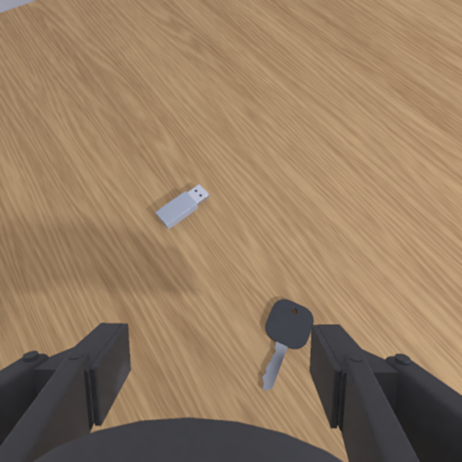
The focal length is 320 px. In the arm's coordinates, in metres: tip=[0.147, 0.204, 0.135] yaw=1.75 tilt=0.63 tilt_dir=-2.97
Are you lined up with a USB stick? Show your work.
USB stick: pixel (181, 206)
Going straight down, the gripper lands at: (223, 358)
Error right in the picture ≈ -0.031 m
Error up in the picture ≈ 0.101 m
Picture right, in the arm's axes = (cos(yaw), sin(yaw)) = (cos(1.75), sin(1.75)) = (-0.178, 0.984)
Picture up, in the arm's axes = (-sin(yaw), cos(yaw)) = (-0.984, -0.178)
Move = error right × picture right + error up × picture up = -0.031 × (-0.178, 0.984) + 0.101 × (-0.984, -0.178) = (-0.094, -0.048) m
New position = tip + move = (0.147, 0.204) + (-0.094, -0.048) = (0.053, 0.156) m
Length of the move = √((-0.094)² + (-0.048)²) = 0.106 m
Lined up (within 0.02 m)? 0.106 ≥ 0.02, so no
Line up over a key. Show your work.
Key: pixel (285, 334)
Going straight down, the gripper lands at: (223, 358)
Error right in the picture ≈ 0.037 m
Error up in the picture ≈ 0.014 m
Picture right, in the arm's axes = (cos(yaw), sin(yaw)) = (cos(1.75), sin(1.75)) = (-0.178, 0.984)
Picture up, in the arm's axes = (-sin(yaw), cos(yaw)) = (-0.984, -0.178)
Move = error right × picture right + error up × picture up = 0.037 × (-0.178, 0.984) + 0.014 × (-0.984, -0.178) = (-0.020, 0.034) m
New position = tip + move = (0.147, 0.204) + (-0.020, 0.034) = (0.127, 0.238) m
Length of the move = √((-0.020)² + 0.034²) = 0.039 m
Lined up to begin with (within 0.02 m)? 0.039 ≥ 0.02, so no
